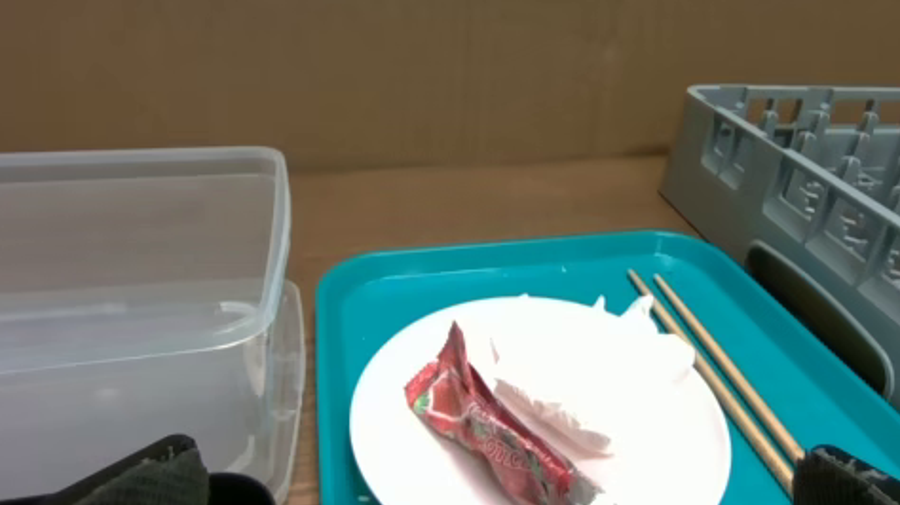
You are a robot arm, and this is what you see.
Q: In the frame, which way do you look from the teal tray at (390, 287) to find the red sauce packet: down or up?
A: down
Q: Quick one: is the gripper right or left of the teal tray at (390, 287) in the frame?
A: right
Q: Which way do you shift the gripper sideways to narrow the gap between it and the red sauce packet?
A: left
